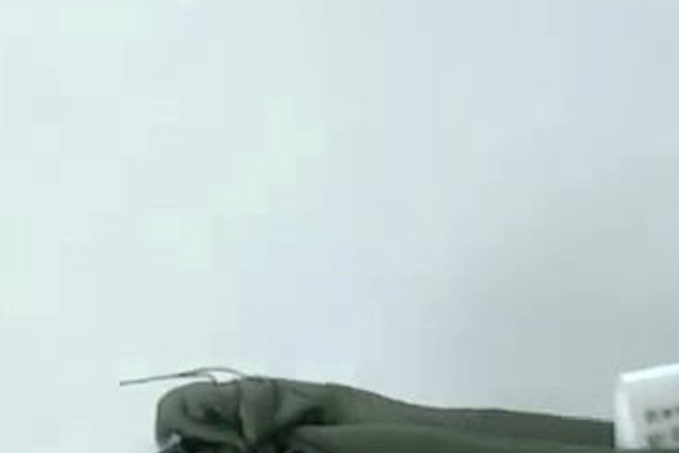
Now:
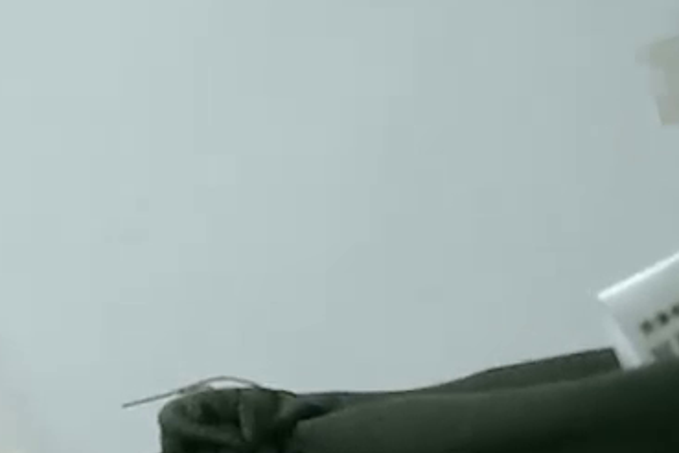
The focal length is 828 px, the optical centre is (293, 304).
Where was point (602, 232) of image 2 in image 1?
[532, 30]
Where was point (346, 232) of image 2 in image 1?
[205, 12]
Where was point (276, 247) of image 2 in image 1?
[107, 28]
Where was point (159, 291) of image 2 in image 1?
out of view
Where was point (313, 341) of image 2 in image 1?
[160, 158]
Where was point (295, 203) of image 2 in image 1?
out of view
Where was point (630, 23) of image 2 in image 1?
out of view
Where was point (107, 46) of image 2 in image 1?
out of view
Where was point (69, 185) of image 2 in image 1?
out of view
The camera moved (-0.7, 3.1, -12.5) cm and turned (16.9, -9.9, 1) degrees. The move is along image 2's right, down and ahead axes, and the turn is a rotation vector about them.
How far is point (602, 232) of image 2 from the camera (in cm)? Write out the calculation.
Match in image 1: (532, 30)
Lens distortion: small
Without the rotation = (532, 30) rotated by (-16.9, 9.9, -1) degrees = (677, 270)
Disparity in x = 677 - 602 = 75 px
Pixels from centre = 677 - 293 = 384 px
Depth = (focal length * move right - pixels from centre * move ahead) / disparity = (828 * (-0.7) - 384 * (-12.5)) / 75 = (-579.6 - (-4800)) / 75 = 4220.4 / 75 = 56.3 cm
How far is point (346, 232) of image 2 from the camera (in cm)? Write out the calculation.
Match in image 1: (205, 12)
Lens distortion: small
Without the rotation = (205, 12) rotated by (-16.9, 9.9, -1) degrees = (348, 269)
Disparity in y = 269 - 232 = 37 px
Pixels from centre = 269 - 304 = -35 px
Depth = (focal length * move down - pixels from centre * move ahead) / disparity = (828 * 3.1 - (-35) * (-12.5)) / 37 = (2566.8 - 437.5) / 37 = 2129.3 / 37 = 57.5 cm
